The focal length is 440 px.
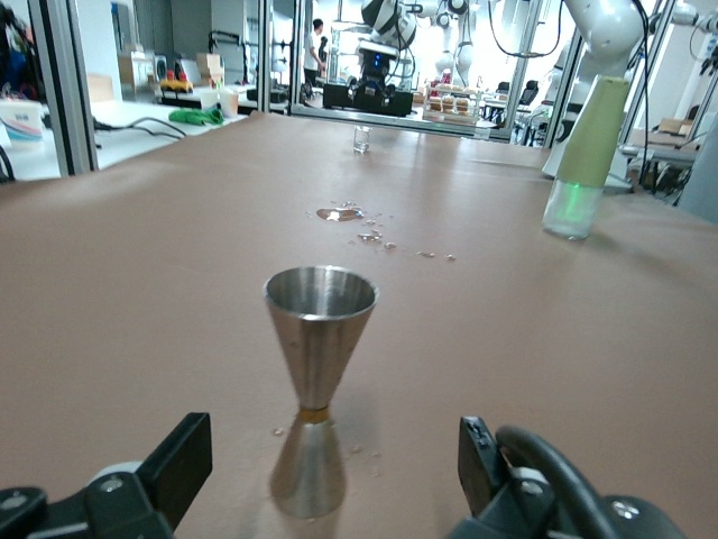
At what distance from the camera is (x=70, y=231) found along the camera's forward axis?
492mm

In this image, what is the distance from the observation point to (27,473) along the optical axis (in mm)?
219

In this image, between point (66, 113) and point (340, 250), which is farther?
point (66, 113)

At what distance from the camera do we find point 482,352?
14.42 inches

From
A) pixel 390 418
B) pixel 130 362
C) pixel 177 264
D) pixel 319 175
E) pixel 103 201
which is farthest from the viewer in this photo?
pixel 319 175

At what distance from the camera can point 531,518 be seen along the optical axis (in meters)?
0.094

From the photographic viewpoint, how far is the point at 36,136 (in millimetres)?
922

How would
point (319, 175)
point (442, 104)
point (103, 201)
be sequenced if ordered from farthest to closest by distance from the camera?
point (442, 104) → point (319, 175) → point (103, 201)

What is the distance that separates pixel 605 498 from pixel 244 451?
0.196m

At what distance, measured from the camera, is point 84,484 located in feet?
0.711

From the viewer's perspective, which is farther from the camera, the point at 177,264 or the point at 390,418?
the point at 177,264

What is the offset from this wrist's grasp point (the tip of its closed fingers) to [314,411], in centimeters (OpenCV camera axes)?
(-1.2, 0.3, 4.3)

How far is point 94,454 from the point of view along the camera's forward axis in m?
0.233

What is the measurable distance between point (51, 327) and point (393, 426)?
270mm

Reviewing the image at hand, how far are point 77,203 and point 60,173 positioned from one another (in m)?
0.202

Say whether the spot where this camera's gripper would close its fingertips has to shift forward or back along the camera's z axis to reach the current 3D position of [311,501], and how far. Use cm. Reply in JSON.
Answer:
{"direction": "forward", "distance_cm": 5.8}

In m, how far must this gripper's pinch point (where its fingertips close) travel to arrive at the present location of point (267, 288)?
0.066

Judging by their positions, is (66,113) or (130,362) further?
(66,113)

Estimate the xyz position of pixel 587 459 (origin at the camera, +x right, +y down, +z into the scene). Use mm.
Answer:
(140, 115, 268)

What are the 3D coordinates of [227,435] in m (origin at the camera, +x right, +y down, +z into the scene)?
(-0.080, 0.095, 0.256)

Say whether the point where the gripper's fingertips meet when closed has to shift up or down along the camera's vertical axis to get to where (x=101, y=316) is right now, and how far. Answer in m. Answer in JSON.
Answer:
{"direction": "up", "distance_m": 0.028}

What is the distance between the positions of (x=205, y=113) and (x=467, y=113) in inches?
64.80

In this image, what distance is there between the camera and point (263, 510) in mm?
215

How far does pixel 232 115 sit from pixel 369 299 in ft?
5.397

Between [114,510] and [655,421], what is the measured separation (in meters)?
0.344

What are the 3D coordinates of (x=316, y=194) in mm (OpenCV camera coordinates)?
(-78, -136, 748)

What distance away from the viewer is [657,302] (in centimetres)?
49.7
